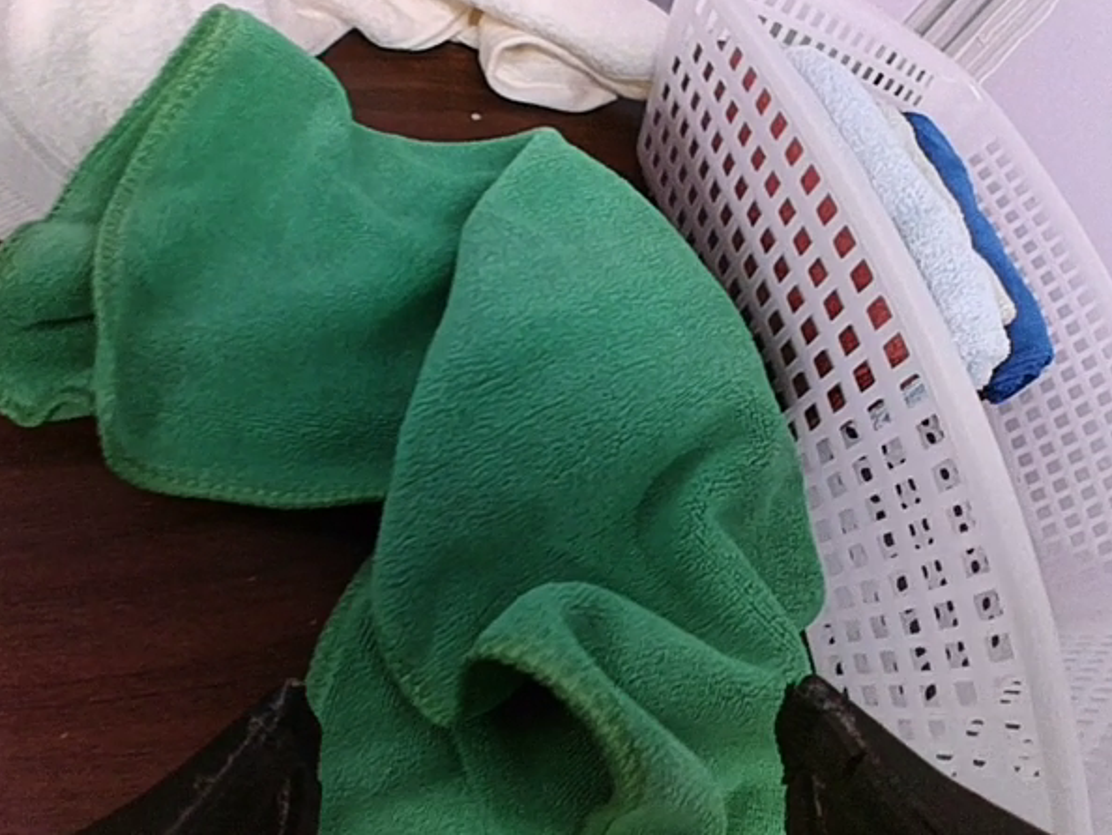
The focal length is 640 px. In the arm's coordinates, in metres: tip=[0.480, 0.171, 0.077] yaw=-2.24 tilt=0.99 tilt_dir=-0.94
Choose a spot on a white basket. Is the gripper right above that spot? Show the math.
White basket: pixel (957, 515)
Where the gripper would land: (476, 719)
Gap right in the picture: about 0.089 m
Gap up in the picture: about 0.033 m
Picture right, in the arm's axes = (cos(yaw), sin(yaw)) = (cos(-2.24), sin(-2.24)) = (-0.620, -0.784)
Picture up, in the arm's axes = (-sin(yaw), cos(yaw)) = (0.784, -0.620)
Move = gap right * picture right + gap up * picture up = 0.089 * (-0.620, -0.784) + 0.033 * (0.784, -0.620) = (-0.029, -0.090) m
Target = tip + move = (0.480, 0.171) + (-0.029, -0.090) = (0.451, 0.081) m
Distance to move = sqrt((-0.029)^2 + (-0.090)^2) = 0.095 m
Lined up (within 0.02 m)? 0.095 >= 0.02, so no
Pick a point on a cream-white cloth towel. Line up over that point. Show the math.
Cream-white cloth towel: pixel (566, 40)
Where the gripper would land: (476, 719)
Gap right in the picture: about 0.021 m
Gap up in the picture: about 0.244 m
Picture right, in the arm's axes = (cos(yaw), sin(yaw)) = (cos(-2.24), sin(-2.24)) = (-0.620, -0.784)
Picture up, in the arm's axes = (-sin(yaw), cos(yaw)) = (0.784, -0.620)
Move = gap right * picture right + gap up * picture up = 0.021 * (-0.620, -0.784) + 0.244 * (0.784, -0.620) = (0.178, -0.168) m
Target = tip + move = (0.480, 0.171) + (0.178, -0.168) = (0.658, 0.003) m
Distance to move = sqrt(0.178^2 + (-0.168)^2) = 0.245 m
Lined up before moving (within 0.02 m)? 0.245 >= 0.02, so no
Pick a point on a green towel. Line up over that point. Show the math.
Green towel: pixel (296, 306)
Where the gripper would land: (476, 719)
Gap right in the picture: about -0.054 m
Gap up in the picture: about 0.097 m
Picture right, in the arm's axes = (cos(yaw), sin(yaw)) = (cos(-2.24), sin(-2.24)) = (-0.620, -0.784)
Picture up, in the arm's axes = (-sin(yaw), cos(yaw)) = (0.784, -0.620)
Move = gap right * picture right + gap up * picture up = -0.054 * (-0.620, -0.784) + 0.097 * (0.784, -0.620) = (0.110, -0.018) m
Target = tip + move = (0.480, 0.171) + (0.110, -0.018) = (0.590, 0.153) m
Distance to move = sqrt(0.110^2 + (-0.018)^2) = 0.111 m
Lined up before moving (within 0.02 m)? 0.111 >= 0.02, so no
